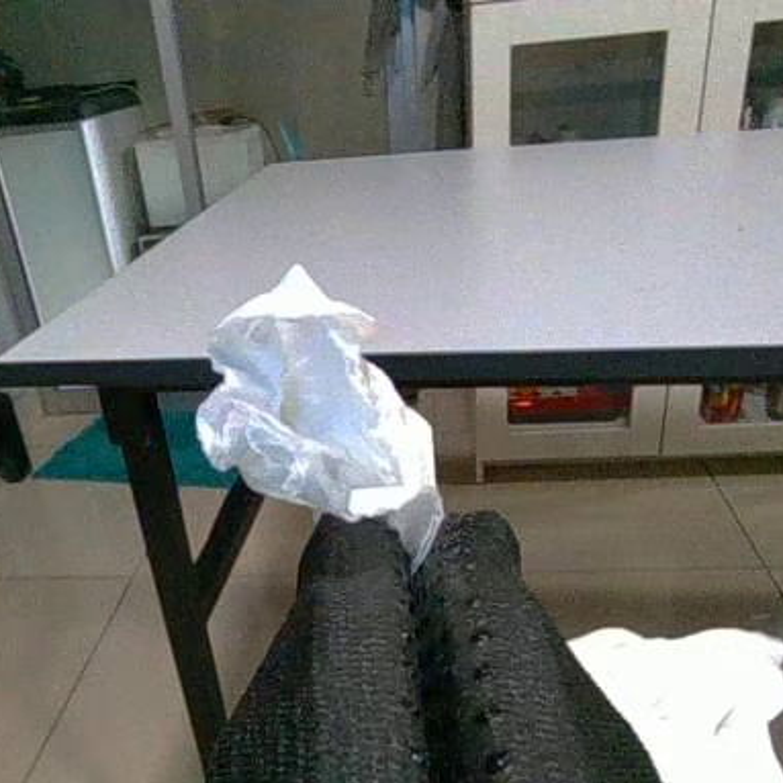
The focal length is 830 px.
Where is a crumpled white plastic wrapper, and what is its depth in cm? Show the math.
Position in the image: (313, 416)
Edges: (209, 347), (434, 451)
Size in the image = √((434 - 209)² + (451 - 347)²) = 248 px
Actual size ≈ 3.1 cm
Depth = focal length × actual size / size in the image = 830 × 3.1 / 248 = 10.4 cm
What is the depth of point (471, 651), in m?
0.069
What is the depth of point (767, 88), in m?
1.294
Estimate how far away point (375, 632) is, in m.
0.069
